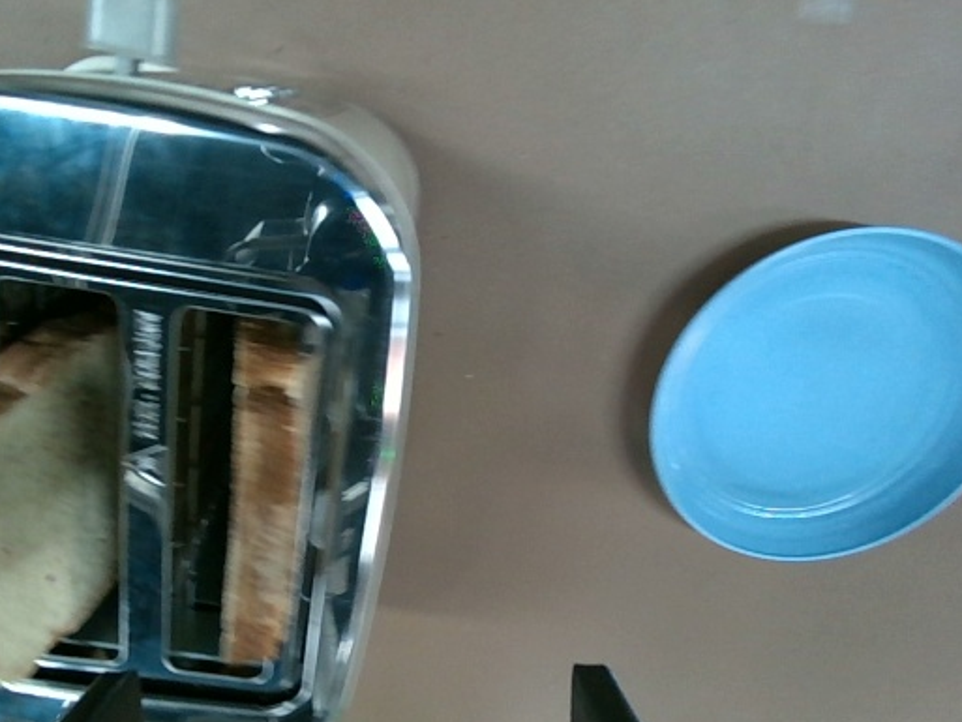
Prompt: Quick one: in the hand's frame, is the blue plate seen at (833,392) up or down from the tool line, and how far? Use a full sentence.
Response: The up/down offset of the blue plate seen at (833,392) from the tool axis, in the gripper frame, is 2.0in up.

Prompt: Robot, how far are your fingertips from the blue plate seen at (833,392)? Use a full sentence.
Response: Right now, the blue plate seen at (833,392) is 14.1in from the gripper tips.

